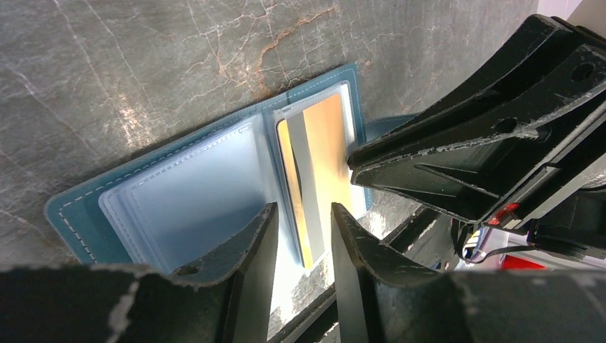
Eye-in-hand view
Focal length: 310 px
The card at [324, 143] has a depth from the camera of 0.173m.
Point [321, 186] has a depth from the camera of 0.178m.
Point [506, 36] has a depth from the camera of 0.418m.
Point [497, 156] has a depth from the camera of 0.167m.
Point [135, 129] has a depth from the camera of 0.106m.
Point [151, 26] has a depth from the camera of 0.104m.
